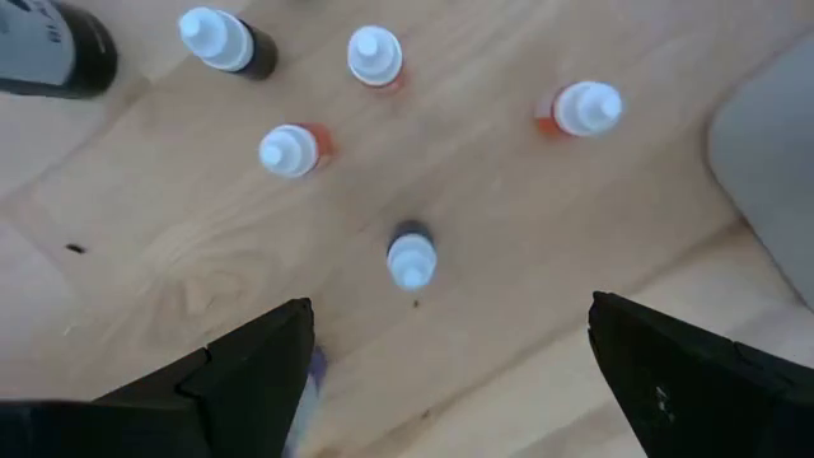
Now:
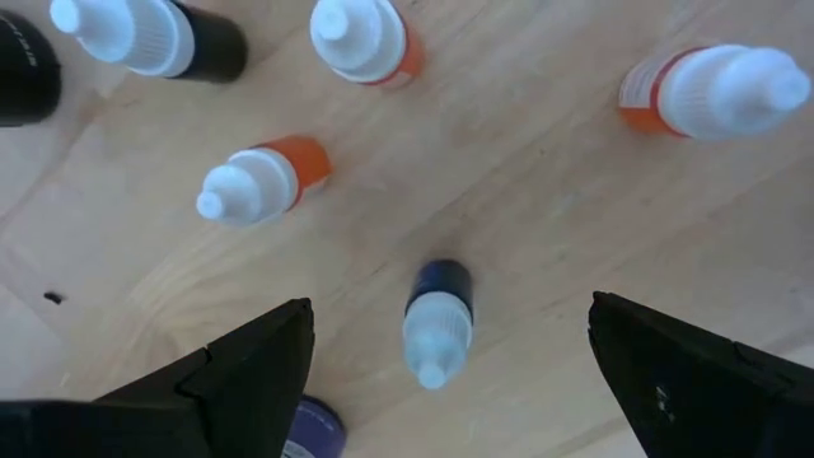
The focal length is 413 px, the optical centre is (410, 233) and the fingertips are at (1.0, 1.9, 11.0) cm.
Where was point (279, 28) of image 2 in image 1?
[300, 48]
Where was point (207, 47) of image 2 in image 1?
[259, 54]
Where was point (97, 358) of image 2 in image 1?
[107, 305]
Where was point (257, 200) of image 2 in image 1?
[298, 158]
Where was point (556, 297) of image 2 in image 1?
[492, 248]
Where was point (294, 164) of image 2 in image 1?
[316, 139]
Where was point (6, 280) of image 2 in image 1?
[30, 234]
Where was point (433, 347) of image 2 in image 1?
[414, 264]
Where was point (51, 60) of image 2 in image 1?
[113, 50]
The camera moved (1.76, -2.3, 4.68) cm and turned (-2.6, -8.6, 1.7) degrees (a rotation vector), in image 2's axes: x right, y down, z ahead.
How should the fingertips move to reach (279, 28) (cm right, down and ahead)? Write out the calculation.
Match in image 1: (300, 48)
Lens distortion: small
With the camera's turn undone = (300, 48) rotated by (2.6, 8.6, -1.7) degrees = (357, 33)
Parallax in x = 357 - 279 = 78 px
Pixels from centre = 357 - 410 = -53 px
Depth = (focal length * move right - pixels from centre * move ahead) / parallax = (413 * 1.76 - (-53) * 4.68) / 78 = (726.88 - (-248.04)) / 78 = 974.92 / 78 = 12.5 cm
Right of the camera = (x - centre x) * depth / focal length = (279 - 410) * 12.5 / 413 = -4.0 cm
Down from the camera = (y - centre y) * depth / focal length = (28 - 233) * 12.5 / 413 = -6.2 cm
From the fingertips = (right, down, depth) - fingertips = (-4.0, -6.2, 12.5) - (1.0, 1.9, 11.0) = (-5.0, -8.1, 1.5) cm
Would the fingertips close on that exact spot? no
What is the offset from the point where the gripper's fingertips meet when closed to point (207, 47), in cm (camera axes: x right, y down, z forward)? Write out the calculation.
Match in image 1: (259, 54)
Lens distortion: small
With the camera's turn undone = (259, 54) rotated by (2.6, 8.6, -1.7) degrees = (319, 43)
Parallax in x = 319 - 207 = 112 px
Pixels from centre = 319 - 410 = -91 px
Depth = (focal length * move right - pixels from centre * move ahead) / parallax = (413 * 1.76 - (-91) * 4.68) / 112 = (726.88 - (-425.88)) / 112 = 1152.76 / 112 = 10.3 cm
Right of the camera = (x - centre x) * depth / focal length = (207 - 410) * 10.3 / 413 = -5.1 cm
Down from the camera = (y - centre y) * depth / focal length = (47 - 233) * 10.3 / 413 = -4.6 cm
From the fingertips = (right, down, depth) - fingertips = (-5.1, -4.6, 10.3) - (1.0, 1.9, 11.0) = (-6.1, -6.5, -0.7) cm
Would the fingertips close on that exact spot? no
